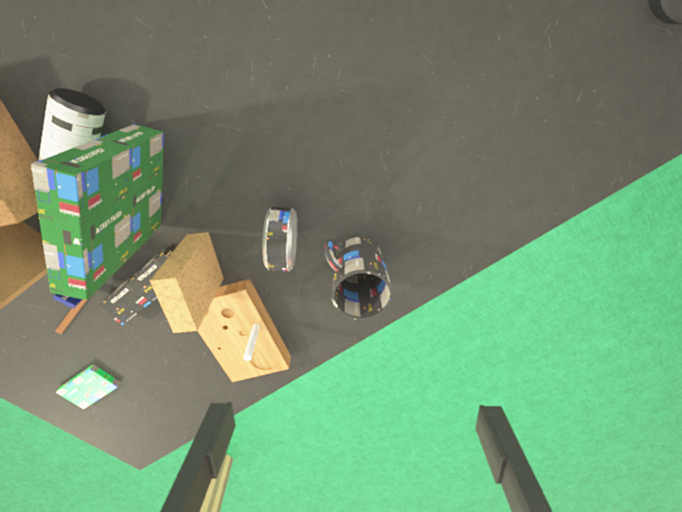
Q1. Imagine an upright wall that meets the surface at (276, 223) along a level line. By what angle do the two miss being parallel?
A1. Roughly 34°

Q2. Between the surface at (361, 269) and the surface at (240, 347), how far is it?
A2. Roughly 28.3 cm

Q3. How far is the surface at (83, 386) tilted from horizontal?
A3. Roughly 0°

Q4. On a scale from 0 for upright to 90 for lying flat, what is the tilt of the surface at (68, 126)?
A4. Roughly 72°

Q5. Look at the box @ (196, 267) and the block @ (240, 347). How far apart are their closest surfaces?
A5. Roughly 1.3 cm

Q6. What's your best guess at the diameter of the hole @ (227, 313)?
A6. Roughly 2.1 cm

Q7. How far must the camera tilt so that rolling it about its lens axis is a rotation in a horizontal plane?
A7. Roughly 30°

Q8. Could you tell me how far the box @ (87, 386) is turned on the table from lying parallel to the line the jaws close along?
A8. Roughly 35°

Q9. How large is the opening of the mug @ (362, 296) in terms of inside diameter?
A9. Roughly 7.2 cm

